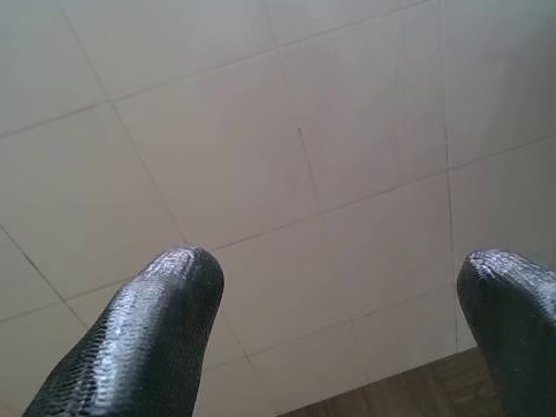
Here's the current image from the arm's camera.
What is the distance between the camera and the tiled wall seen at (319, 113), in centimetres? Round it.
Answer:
I'd say 58 centimetres.
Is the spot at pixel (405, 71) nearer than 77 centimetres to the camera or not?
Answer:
yes
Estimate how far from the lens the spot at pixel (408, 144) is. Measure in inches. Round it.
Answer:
Roughly 25 inches.
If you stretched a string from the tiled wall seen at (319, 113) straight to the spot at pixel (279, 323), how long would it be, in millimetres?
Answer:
approx 383 millimetres
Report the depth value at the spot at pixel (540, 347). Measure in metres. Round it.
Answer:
0.07 metres.
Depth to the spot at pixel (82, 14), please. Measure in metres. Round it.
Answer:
The spot at pixel (82, 14) sits about 0.48 metres away.
